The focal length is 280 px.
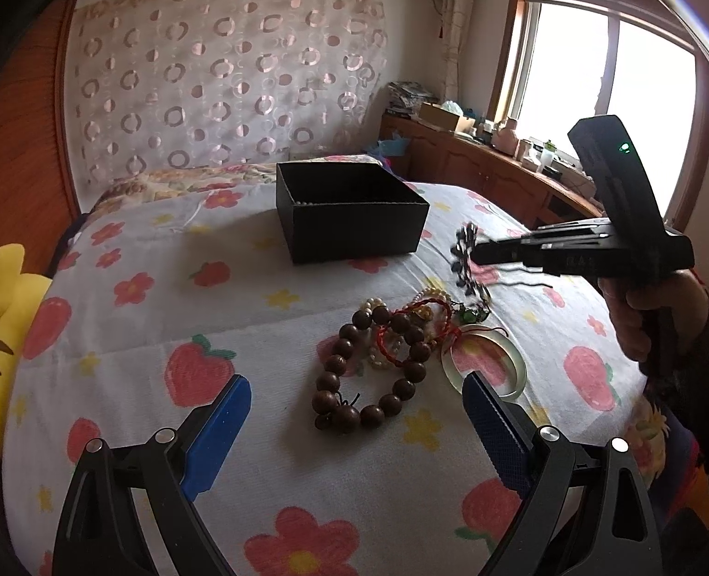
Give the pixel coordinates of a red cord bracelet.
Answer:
(404, 340)

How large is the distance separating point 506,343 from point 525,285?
11.1 centimetres

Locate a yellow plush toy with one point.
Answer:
(7, 298)

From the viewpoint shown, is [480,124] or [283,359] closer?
[283,359]

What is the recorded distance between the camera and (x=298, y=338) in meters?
0.187

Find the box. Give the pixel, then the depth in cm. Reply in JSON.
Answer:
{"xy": [353, 215], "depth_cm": 23.3}

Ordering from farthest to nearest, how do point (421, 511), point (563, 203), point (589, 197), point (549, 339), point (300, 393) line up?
point (589, 197)
point (563, 203)
point (549, 339)
point (300, 393)
point (421, 511)

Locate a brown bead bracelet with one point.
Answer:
[367,368]

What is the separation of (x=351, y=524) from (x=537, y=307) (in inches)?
10.39

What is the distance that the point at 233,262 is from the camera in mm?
240

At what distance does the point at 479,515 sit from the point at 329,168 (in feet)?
1.163

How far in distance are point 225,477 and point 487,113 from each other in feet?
7.455

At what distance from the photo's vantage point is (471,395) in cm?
10.0

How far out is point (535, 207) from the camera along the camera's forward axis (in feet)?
3.791

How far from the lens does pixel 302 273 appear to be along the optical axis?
0.791 ft

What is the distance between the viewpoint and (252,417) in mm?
139

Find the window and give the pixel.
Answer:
(567, 69)

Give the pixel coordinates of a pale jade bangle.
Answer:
(485,358)

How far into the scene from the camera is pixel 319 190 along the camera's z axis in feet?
1.080

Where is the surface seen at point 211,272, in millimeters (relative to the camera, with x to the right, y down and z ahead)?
(-125, -15, 226)

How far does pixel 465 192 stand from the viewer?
1.644ft

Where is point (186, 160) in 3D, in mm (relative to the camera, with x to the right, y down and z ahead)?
(-1177, -904, 1599)
